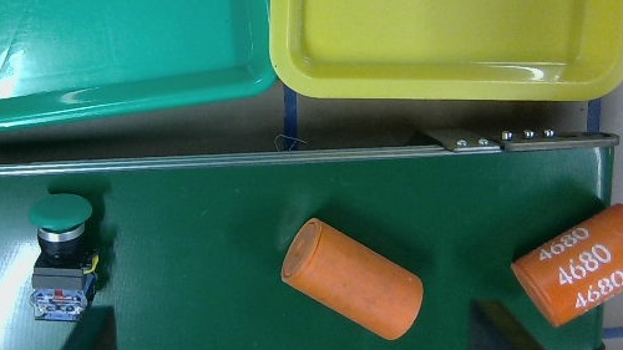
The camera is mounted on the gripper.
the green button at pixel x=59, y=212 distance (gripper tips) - 0.250m.
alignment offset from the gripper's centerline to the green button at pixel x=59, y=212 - 0.132m to the left, 0.033m down.
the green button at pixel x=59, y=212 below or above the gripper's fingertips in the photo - Above.
